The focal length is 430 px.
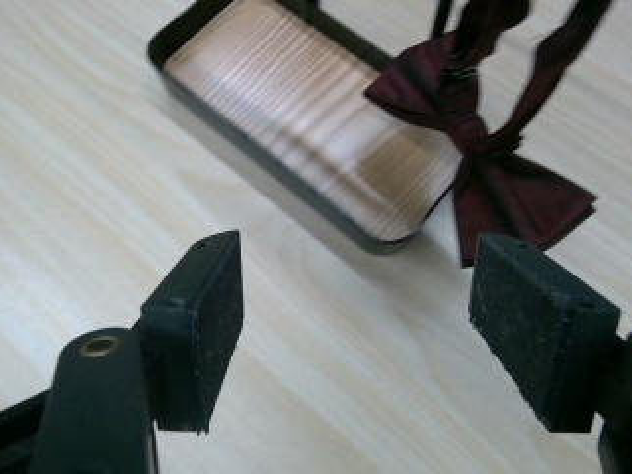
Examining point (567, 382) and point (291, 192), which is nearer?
point (567, 382)

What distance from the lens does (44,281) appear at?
251 millimetres

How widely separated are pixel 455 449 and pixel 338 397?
0.07 metres

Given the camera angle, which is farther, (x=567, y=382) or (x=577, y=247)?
(x=577, y=247)

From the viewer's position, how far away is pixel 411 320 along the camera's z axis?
9.38 inches

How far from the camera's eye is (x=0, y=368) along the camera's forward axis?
0.777ft

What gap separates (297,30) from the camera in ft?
0.96

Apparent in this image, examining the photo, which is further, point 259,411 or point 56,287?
point 56,287

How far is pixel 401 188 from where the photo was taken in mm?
256

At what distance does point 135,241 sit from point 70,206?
50 mm

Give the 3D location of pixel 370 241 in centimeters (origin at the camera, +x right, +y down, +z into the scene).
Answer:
(3.0, 0.3, 23.3)

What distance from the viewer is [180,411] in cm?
7.3

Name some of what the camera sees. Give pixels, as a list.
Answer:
- bow tie (496, 168)

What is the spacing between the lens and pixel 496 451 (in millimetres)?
218

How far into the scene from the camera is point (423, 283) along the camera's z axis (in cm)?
24.4

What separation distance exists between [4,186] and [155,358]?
26.7cm

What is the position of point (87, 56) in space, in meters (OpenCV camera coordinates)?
(-0.159, -0.126, 0.299)

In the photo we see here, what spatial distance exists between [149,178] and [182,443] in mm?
155
